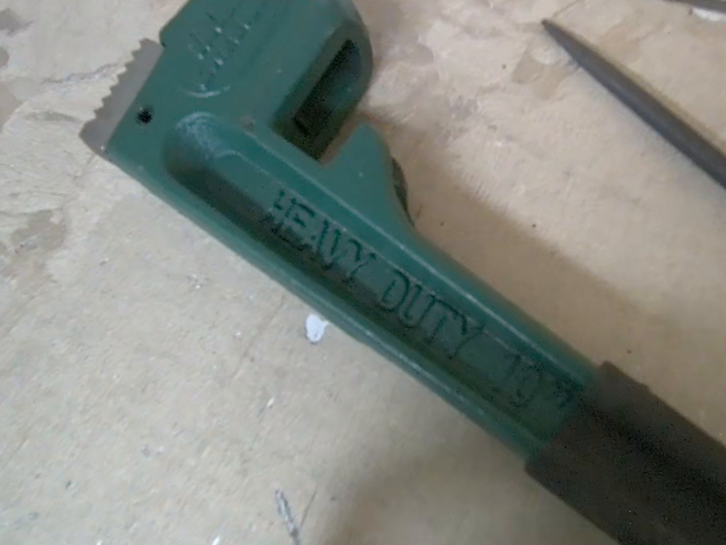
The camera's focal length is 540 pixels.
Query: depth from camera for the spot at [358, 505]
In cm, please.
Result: 10.4 centimeters
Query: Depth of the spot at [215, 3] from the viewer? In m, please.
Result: 0.121 meters
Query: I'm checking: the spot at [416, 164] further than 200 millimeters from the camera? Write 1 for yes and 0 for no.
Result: 0
